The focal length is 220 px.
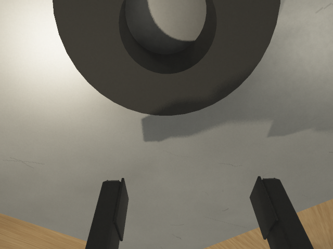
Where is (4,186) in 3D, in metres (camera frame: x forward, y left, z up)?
(0.154, 0.114, -0.044)

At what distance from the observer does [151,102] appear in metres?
0.090

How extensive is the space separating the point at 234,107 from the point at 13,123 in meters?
0.120

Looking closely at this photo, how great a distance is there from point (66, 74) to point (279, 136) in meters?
0.122

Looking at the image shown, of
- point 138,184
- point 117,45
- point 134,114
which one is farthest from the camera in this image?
point 138,184

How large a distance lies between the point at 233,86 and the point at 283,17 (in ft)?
0.116

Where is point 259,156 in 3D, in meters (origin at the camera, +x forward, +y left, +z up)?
(0.142, -0.061, -0.021)

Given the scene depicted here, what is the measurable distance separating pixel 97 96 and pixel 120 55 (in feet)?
0.126

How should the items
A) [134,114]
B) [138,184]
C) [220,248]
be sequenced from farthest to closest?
1. [220,248]
2. [138,184]
3. [134,114]

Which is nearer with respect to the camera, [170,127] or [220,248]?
[170,127]

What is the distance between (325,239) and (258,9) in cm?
27.2

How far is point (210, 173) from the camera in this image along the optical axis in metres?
0.152

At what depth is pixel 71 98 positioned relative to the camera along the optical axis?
109mm

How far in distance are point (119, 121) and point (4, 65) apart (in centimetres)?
5.7

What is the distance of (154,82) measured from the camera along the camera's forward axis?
84 mm

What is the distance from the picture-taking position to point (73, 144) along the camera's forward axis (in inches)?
5.12

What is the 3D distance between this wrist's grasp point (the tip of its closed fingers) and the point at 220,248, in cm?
18.1

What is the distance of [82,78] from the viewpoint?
4.04 inches

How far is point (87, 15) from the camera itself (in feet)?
0.223

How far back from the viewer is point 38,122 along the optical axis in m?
0.118

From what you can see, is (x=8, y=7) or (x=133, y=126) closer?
(x=8, y=7)

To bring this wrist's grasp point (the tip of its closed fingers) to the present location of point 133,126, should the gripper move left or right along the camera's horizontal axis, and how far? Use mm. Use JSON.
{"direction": "left", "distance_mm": 30}

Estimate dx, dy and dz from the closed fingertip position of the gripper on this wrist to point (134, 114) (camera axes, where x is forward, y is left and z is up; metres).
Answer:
(0.013, 0.029, 0.036)

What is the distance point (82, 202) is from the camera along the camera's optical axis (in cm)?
17.0

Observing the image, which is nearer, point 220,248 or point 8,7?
point 8,7

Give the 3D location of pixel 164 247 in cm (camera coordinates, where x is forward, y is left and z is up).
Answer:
(23.1, 0.2, -13.1)

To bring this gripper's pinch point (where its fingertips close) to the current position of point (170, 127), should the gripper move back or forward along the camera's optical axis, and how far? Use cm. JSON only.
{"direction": "forward", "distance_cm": 2.0}
